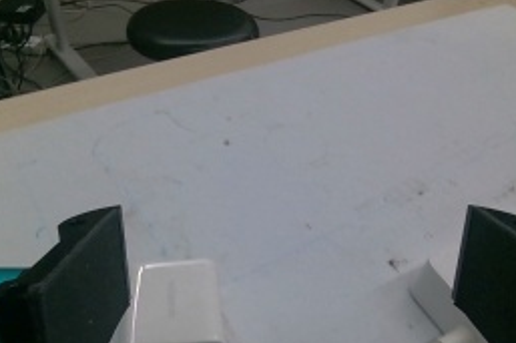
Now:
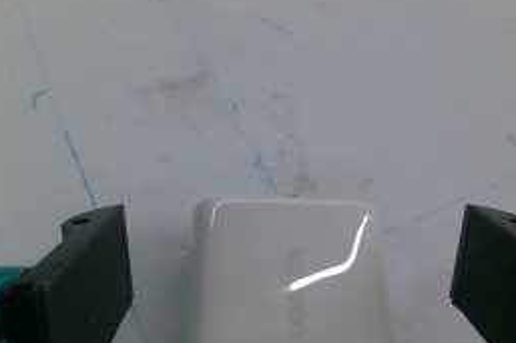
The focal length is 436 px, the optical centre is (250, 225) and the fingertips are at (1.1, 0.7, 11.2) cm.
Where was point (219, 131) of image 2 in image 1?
[142, 239]
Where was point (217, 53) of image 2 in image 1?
[141, 198]
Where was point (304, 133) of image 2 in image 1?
[189, 235]
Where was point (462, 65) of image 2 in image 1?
[280, 189]
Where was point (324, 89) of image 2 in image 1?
[201, 210]
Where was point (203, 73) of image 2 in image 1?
[133, 210]
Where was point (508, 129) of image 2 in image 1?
[305, 220]
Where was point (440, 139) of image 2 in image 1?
[266, 230]
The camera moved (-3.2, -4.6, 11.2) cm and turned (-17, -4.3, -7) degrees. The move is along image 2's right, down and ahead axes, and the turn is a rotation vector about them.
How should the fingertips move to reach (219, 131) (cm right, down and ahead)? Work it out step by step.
In image 1: (142, 239)
Lens distortion: small
With the camera's turn undone = (142, 239) rotated by (17, 4.3, 7) degrees = (180, 96)
Disparity in x = 180 - 219 = -39 px
Pixels from centre = 180 - 250 = -70 px
Depth = (focal length · move right - pixels from centre · move ahead) / disparity = (436 · (-3.2) - (-70) · 11.2) / (-39) = (-1395.2 - (-784)) / (-39) = -611.2 / (-39) = 15.7 cm
Right of the camera = (x - centre x) · depth / focal length = (219 - 250) · 15.7 / 436 = -1.1 cm
Down from the camera = (y - centre y) · depth / focal length = (131 - 225) · 15.7 / 436 = -3.4 cm
Offset = (right, down, depth) - fingertips = (-1.1, -3.4, 15.7) - (1.1, 0.7, 11.2) = (-2.2, -4.1, 4.5) cm
Would the fingertips close on that exact spot? no
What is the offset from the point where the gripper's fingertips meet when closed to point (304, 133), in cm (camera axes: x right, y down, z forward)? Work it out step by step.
In image 1: (189, 235)
Lens distortion: small
With the camera's turn undone = (189, 235) rotated by (17, 4.3, 7) degrees = (228, 97)
Disparity in x = 228 - 304 = -76 px
Pixels from centre = 228 - 250 = -22 px
Depth = (focal length · move right - pixels from centre · move ahead) / disparity = (436 · (-3.2) - (-22) · 11.2) / (-76) = (-1395.2 - (-246.4)) / (-76) = -1148.8 / (-76) = 15.1 cm
Right of the camera = (x - centre x) · depth / focal length = (304 - 250) · 15.1 / 436 = 1.9 cm
Down from the camera = (y - centre y) · depth / focal length = (133 - 225) · 15.1 / 436 = -3.2 cm
Offset = (right, down, depth) - fingertips = (1.9, -3.2, 15.1) - (1.1, 0.7, 11.2) = (0.8, -3.9, 3.9) cm
Would the fingertips close on that exact spot? no
